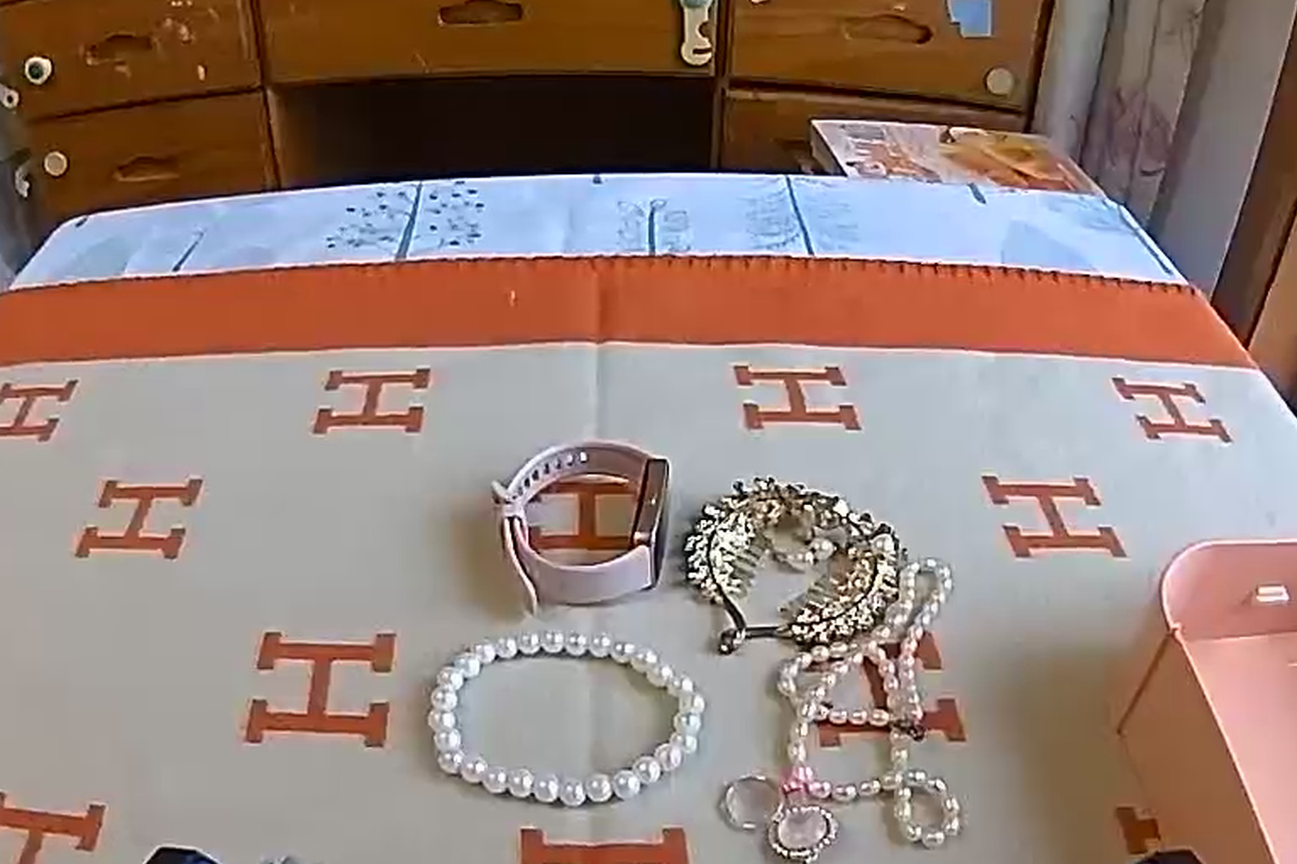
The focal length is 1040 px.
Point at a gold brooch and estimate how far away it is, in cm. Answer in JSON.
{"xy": [769, 520], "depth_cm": 36.3}
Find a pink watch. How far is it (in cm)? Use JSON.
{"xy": [581, 459], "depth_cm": 37.7}
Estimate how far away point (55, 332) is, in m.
0.456
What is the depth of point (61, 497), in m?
0.372
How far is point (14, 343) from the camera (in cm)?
45.3
